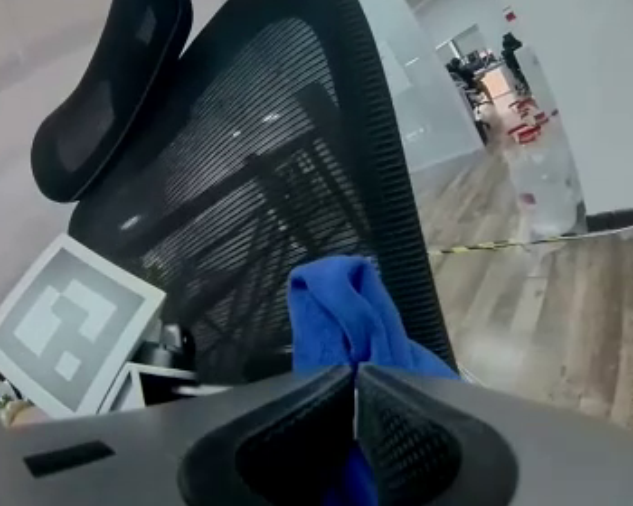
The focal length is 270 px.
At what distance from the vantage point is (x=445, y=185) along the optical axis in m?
2.497

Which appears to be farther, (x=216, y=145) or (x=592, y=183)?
(x=592, y=183)

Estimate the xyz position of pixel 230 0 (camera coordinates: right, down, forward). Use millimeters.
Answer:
(-75, -195, 164)

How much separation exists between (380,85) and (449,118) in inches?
135.83

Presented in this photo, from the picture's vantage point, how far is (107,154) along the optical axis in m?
0.277

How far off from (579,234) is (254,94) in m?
1.447

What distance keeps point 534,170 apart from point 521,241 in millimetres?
381

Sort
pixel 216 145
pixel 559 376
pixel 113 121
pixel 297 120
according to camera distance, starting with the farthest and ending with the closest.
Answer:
pixel 559 376, pixel 113 121, pixel 216 145, pixel 297 120

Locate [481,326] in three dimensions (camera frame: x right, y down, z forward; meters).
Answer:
(0.650, 0.305, 0.958)

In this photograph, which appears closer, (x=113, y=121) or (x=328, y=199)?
(x=328, y=199)

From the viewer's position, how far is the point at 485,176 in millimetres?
2082

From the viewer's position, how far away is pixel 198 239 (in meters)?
0.255

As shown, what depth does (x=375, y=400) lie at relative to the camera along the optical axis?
0.303ft

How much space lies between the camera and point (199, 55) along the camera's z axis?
0.192m

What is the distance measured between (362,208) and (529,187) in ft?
4.280

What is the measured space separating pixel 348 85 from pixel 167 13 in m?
0.164

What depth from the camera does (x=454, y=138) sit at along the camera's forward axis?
9.648ft

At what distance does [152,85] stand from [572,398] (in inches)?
42.34

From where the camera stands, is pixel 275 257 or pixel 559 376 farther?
pixel 559 376

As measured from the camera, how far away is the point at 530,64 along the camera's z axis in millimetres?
1391

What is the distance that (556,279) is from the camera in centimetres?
85.9

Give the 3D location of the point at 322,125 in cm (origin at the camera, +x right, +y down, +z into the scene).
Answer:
(0.3, -8.5, 17.1)

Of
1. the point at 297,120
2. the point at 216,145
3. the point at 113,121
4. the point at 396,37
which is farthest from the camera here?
the point at 396,37
